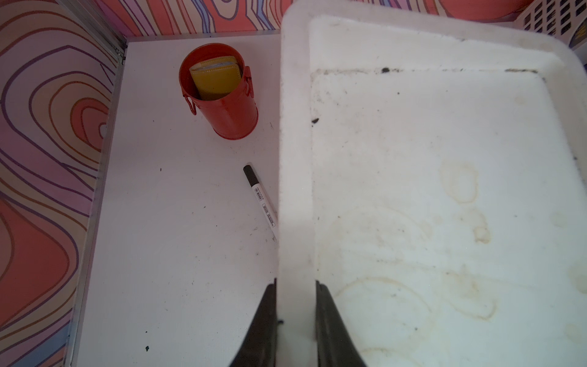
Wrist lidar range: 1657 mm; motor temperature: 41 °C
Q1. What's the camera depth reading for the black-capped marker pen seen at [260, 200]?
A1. Looks like 34.8 centimeters.

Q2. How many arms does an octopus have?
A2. Eight arms

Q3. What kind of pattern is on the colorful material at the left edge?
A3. Wavy, swirling stripes

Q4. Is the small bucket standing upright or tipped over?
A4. Standing upright

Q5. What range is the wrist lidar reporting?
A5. The wrist lidar is reporting a range of 1657 mm.

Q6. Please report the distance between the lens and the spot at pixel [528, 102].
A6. Around 13.9 centimeters.

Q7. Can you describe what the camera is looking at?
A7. A large white bin or tray with some brownish stains sits on the right of a white surface. To its left are a small red bucket with a yellow item inside and a marker pen lying down. The surface is bordered by colorful wavy-patterned material, and dark gripper fingers show at the bottom.

